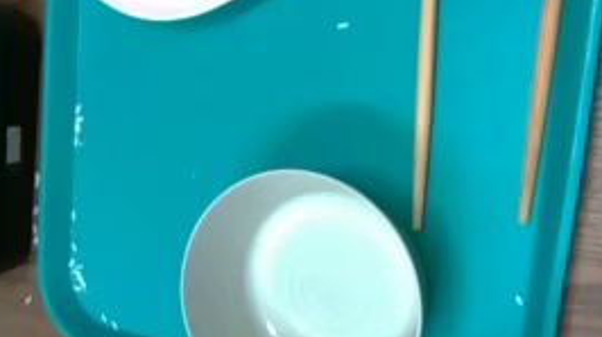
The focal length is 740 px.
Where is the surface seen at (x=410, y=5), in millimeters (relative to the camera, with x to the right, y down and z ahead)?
(49, -74, 351)

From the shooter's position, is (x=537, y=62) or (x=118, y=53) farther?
(x=118, y=53)

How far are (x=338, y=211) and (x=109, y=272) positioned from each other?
0.534 ft

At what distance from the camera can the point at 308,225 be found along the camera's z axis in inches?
14.35

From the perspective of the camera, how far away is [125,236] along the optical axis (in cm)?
43.1

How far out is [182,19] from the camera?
0.410 metres

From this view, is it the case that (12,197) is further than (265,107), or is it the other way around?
(12,197)

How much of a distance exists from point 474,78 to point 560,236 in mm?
78

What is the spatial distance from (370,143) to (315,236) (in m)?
0.052

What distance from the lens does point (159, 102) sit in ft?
1.370

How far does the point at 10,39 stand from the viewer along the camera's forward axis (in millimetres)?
447

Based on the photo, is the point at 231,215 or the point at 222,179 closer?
the point at 231,215

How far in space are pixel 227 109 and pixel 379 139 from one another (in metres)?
0.087

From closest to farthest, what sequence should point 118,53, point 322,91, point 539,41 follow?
point 539,41 < point 322,91 < point 118,53

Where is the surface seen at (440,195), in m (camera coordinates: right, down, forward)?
(0.063, 0.013, 0.344)

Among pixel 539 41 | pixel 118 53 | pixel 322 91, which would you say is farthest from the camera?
pixel 118 53

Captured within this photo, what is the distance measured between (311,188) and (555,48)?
0.119 metres

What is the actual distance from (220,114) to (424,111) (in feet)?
0.370

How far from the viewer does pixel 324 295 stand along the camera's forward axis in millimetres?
366

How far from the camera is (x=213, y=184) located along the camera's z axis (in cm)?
40.1

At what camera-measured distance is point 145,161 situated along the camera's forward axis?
0.422m

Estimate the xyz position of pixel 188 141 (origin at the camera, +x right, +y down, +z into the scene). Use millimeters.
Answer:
(-63, -15, 409)

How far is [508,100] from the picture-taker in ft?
1.086
